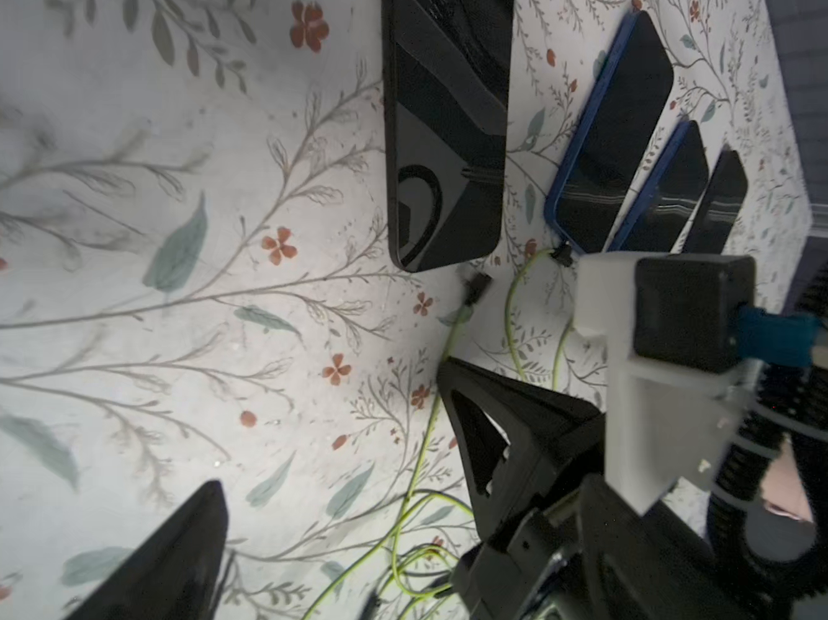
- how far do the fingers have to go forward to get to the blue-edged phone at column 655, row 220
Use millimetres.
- 253 millimetres
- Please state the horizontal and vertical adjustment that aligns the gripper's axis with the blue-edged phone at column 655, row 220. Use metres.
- 0.207 metres to the right and 0.036 metres down
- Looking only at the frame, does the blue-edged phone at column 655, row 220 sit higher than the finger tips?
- yes
